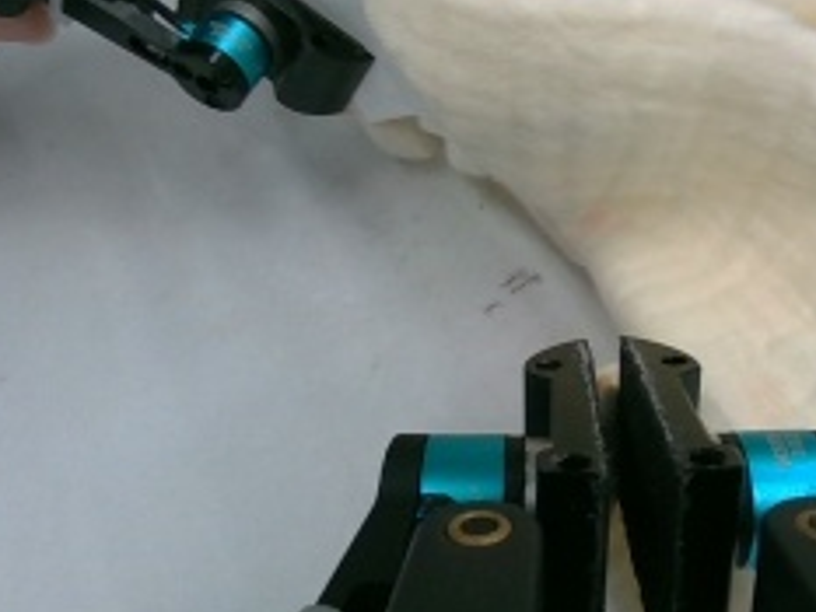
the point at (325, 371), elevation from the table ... 0 centimetres
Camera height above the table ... 14 centimetres
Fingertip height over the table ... 4 centimetres
